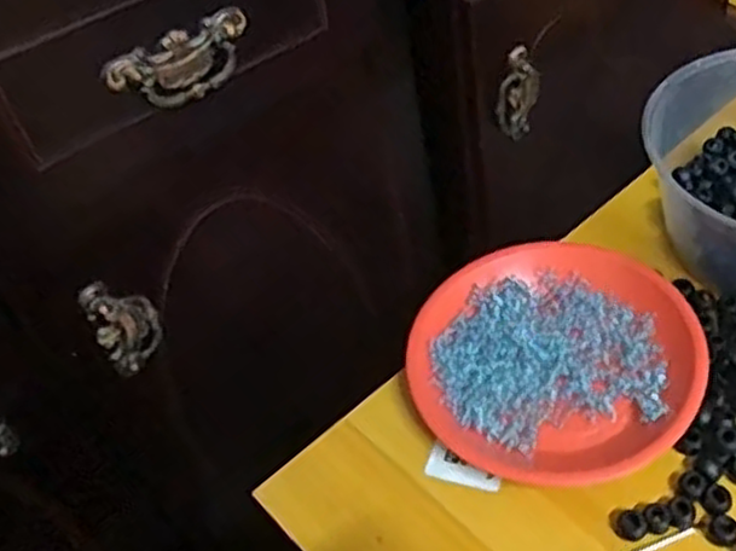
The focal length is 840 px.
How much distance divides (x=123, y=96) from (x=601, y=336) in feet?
1.125

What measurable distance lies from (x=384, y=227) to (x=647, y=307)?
0.793 feet

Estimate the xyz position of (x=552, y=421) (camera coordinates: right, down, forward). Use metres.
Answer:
(0.120, 0.094, 0.540)

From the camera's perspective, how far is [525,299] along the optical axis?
60.2 cm

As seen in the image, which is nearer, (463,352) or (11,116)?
(11,116)

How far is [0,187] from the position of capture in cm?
51.7

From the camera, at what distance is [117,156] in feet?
1.790

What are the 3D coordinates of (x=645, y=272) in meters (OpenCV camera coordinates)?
(0.202, -0.002, 0.590)

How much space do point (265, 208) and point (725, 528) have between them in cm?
38.3

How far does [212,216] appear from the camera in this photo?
0.619 metres

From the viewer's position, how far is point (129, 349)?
24.98 inches

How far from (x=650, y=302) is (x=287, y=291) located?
287mm

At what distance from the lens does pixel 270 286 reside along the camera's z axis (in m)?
0.680

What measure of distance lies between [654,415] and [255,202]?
31.9 cm

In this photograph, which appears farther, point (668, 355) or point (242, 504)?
point (242, 504)

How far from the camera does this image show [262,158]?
61.0 centimetres

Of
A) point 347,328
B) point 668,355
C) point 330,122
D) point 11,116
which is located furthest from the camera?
point 347,328

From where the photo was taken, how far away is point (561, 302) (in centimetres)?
59.6

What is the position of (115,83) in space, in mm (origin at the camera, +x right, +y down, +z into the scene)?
(-144, -112, 508)

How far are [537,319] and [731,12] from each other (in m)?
0.465

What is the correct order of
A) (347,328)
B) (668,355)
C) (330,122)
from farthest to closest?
(347,328)
(330,122)
(668,355)

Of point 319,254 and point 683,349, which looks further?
point 319,254

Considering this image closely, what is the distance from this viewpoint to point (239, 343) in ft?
2.262
